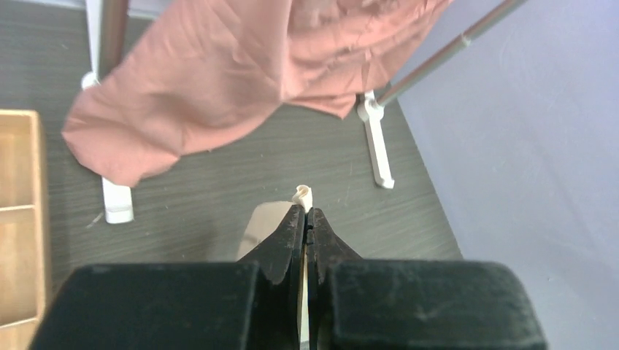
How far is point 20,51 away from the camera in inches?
16.03

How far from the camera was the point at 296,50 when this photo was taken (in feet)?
1.31

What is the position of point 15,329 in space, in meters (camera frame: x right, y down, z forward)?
(-0.293, 0.153, 0.312)

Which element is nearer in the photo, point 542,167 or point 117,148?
point 117,148

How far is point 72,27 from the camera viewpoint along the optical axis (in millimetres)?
451

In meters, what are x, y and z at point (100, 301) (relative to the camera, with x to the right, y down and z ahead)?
(-0.021, 0.013, 0.032)

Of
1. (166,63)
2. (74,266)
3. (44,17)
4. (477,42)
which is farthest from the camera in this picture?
(477,42)

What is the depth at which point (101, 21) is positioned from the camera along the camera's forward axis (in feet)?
0.99

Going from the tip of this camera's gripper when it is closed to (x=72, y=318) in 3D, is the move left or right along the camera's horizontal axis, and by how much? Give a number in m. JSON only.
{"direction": "left", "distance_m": 0.021}

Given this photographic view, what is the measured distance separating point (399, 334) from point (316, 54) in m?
0.43

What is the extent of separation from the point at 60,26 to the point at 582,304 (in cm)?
97.1

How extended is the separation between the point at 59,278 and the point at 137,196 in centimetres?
12.3

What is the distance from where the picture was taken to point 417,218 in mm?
684

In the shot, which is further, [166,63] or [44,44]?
[44,44]

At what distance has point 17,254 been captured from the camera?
1.092 feet

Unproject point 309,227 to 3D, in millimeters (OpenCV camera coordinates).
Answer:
(0, 19, 117)

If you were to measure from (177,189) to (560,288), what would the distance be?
2.317ft

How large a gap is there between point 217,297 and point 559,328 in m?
0.81

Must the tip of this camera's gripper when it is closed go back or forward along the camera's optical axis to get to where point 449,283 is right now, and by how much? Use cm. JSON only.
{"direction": "back", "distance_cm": 11.6}

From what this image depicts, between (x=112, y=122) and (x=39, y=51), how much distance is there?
8.20 inches

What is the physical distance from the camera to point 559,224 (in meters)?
0.57

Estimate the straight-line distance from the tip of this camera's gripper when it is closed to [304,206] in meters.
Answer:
0.006

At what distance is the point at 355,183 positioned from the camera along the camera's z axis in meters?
0.62

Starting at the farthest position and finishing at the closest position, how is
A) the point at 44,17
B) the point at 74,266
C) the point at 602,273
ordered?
the point at 602,273, the point at 44,17, the point at 74,266

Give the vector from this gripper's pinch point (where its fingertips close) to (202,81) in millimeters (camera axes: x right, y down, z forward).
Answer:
(-100, -109, 151)

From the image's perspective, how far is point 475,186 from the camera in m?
0.69
